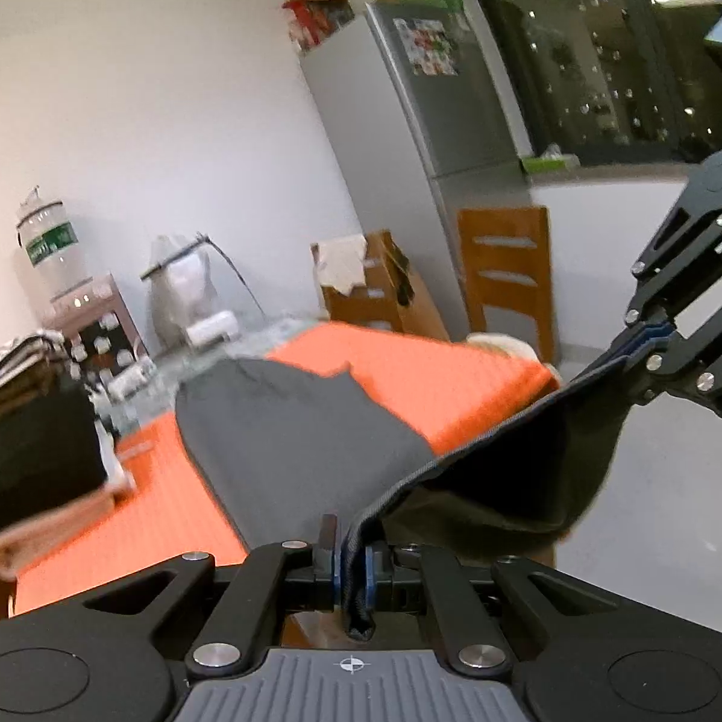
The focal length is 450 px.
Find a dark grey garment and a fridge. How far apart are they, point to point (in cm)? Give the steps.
Dark grey garment: pixel (288, 447), depth ≈ 56.7 cm
Fridge: pixel (405, 99), depth ≈ 126.0 cm
Gap in the image plane ≈ 115.2 cm
Depth gap = 126.0 − 56.7 = 69.3 cm
Straight-line distance = √(gap in the image plane² + depth gap²) = √(115.2² + 69.3²) = 134.4 cm
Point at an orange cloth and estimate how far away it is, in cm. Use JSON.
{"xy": [452, 392], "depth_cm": 58.3}
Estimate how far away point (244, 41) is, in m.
1.337
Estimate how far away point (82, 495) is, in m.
0.582
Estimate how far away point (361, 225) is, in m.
1.835
